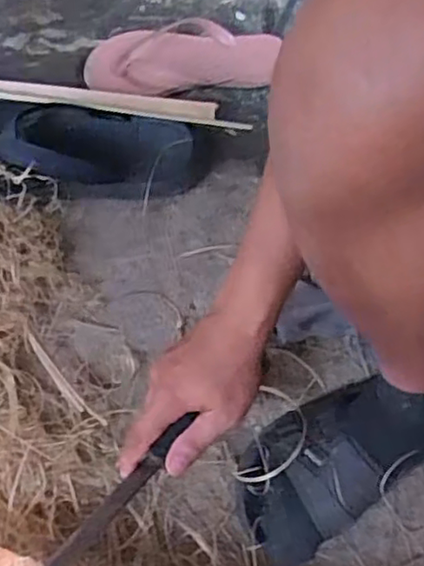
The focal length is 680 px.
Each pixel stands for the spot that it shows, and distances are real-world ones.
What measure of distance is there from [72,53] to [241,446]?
1.631 feet

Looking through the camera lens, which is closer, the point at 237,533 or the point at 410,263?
the point at 410,263

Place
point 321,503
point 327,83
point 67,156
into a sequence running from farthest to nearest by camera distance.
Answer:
point 67,156 → point 321,503 → point 327,83

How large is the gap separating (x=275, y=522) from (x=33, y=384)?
25.8cm

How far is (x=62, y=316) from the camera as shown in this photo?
0.668 meters

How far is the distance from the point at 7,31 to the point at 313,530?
0.650 metres

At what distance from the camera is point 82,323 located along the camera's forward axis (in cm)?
66.9

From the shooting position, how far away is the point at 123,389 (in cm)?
65.2

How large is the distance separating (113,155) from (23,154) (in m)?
0.093

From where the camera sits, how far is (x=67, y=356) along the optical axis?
672mm

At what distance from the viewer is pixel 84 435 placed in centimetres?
62.8

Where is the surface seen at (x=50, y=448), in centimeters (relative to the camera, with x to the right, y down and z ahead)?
(-14.9, 15.2, 61.1)

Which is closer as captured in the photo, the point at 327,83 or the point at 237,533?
the point at 327,83

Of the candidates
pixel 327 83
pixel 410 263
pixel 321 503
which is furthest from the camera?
pixel 321 503

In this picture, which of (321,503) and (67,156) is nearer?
(321,503)

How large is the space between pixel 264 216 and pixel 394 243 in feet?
0.743

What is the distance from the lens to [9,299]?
2.094 ft

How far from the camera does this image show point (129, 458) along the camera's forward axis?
0.553 meters

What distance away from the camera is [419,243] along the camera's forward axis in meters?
0.297

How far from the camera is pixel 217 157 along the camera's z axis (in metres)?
0.736

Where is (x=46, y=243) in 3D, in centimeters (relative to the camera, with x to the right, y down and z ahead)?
(-17.7, -4.2, 71.2)

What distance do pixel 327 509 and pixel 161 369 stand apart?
18.9 centimetres

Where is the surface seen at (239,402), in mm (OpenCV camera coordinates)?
(21, 94, 528)
